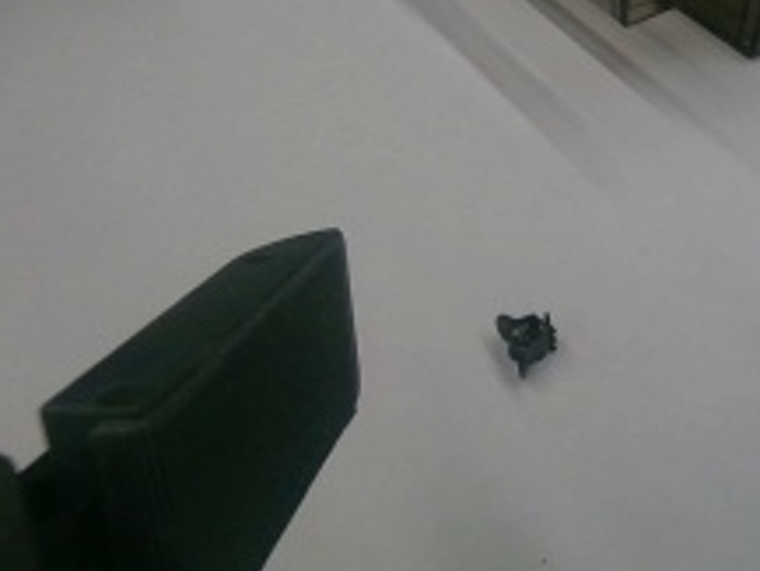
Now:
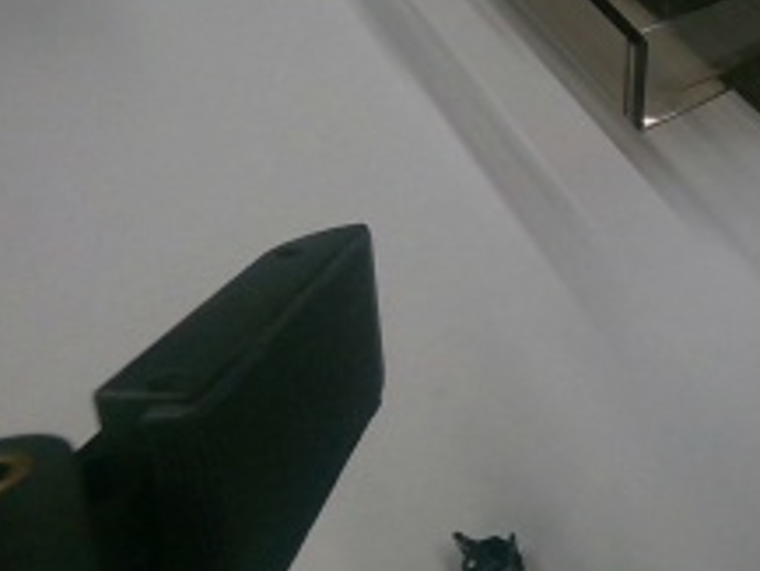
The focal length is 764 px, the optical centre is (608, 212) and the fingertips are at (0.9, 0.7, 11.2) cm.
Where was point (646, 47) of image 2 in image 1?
out of view
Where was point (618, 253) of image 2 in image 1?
[610, 135]
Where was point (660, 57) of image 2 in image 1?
out of view
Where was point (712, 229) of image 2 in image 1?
[689, 120]
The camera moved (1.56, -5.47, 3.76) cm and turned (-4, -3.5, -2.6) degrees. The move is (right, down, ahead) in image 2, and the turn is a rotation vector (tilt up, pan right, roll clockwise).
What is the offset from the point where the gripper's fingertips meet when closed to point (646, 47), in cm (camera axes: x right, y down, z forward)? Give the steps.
Same point in image 1: out of view, so can't triangulate
Depth ≈ 18.5 cm
Right of the camera = (x − centre x) × depth ÷ focal length = (646 − 608) × 18.5 ÷ 764 = 0.9 cm
Down from the camera = (y − centre y) × depth ÷ focal length = (47 − 212) × 18.5 ÷ 764 = -4.0 cm
Offset = (right, down, depth) − fingertips = (0.9, -4.0, 18.5) − (0.9, 0.7, 11.2) = (0.0, -4.7, 7.3) cm
Between the fingers? no
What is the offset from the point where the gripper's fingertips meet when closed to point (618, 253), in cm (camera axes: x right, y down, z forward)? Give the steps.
Same point in image 1: (610, 135)
Lens distortion: small
Corrected for the turn = (610, 135) rotated by (4, 3.5, 2.6) degrees = (662, 82)
Parallax in y = 82 − 253 = -171 px
Pixels from centre = 82 − 212 = -130 px
Depth = (focal length × move down − pixels from centre × move ahead) ÷ parallax = (764 × (-5.47) − (-130) × 3.76) ÷ (-171) = (-4179.08 − (-488.8)) ÷ (-171) = -3690.28 ÷ (-171) = 21.6 cm
Right of the camera = (x − centre x) × depth ÷ focal length = (618 − 608) × 21.6 ÷ 764 = 0.3 cm
Down from the camera = (y − centre y) × depth ÷ focal length = (253 − 212) × 21.6 ÷ 764 = 1.2 cm
Offset = (right, down, depth) − fingertips = (0.3, 1.2, 21.6) − (0.9, 0.7, 11.2) = (-0.6, 0.5, 10.4) cm
Between the fingers? no
